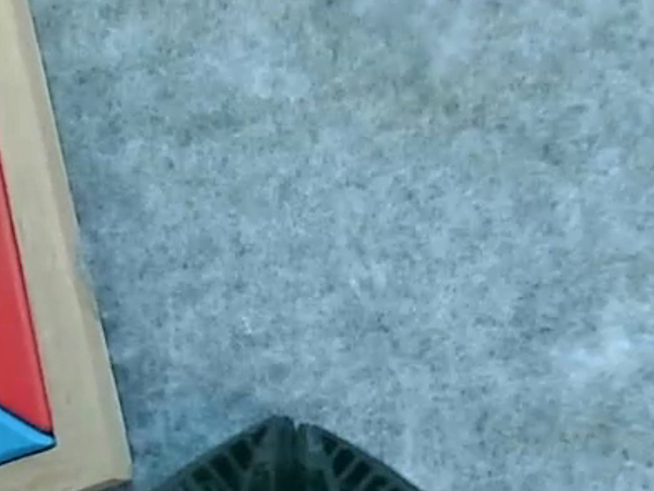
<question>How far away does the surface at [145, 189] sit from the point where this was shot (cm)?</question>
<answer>~16.3 centimetres</answer>
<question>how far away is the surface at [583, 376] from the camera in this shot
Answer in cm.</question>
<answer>~13.8 centimetres</answer>
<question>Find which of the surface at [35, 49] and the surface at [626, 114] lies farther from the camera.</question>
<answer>the surface at [35, 49]</answer>
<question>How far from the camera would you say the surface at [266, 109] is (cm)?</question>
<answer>~16.4 centimetres</answer>
